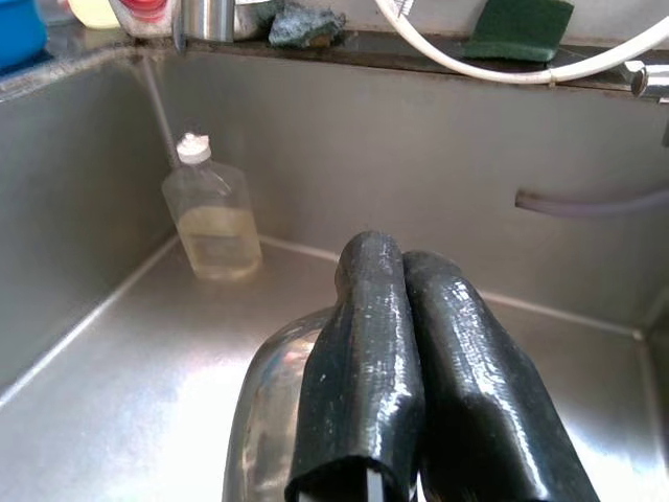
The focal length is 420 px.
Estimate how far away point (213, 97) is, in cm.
40.8
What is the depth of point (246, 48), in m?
0.361
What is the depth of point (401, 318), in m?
0.064
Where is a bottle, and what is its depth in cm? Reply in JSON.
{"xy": [205, 192], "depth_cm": 39.5}
